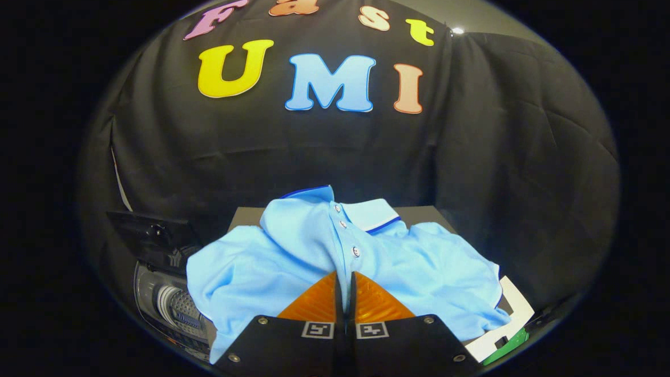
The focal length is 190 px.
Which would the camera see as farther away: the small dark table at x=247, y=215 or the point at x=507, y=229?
The point at x=507, y=229.
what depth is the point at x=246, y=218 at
~277 mm.
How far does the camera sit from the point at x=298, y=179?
~822 mm.
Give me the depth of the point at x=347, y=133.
~764 mm.
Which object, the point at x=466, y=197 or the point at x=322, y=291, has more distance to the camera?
The point at x=466, y=197.
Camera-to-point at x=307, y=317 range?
~77 mm.
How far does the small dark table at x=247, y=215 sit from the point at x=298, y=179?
~546 mm.
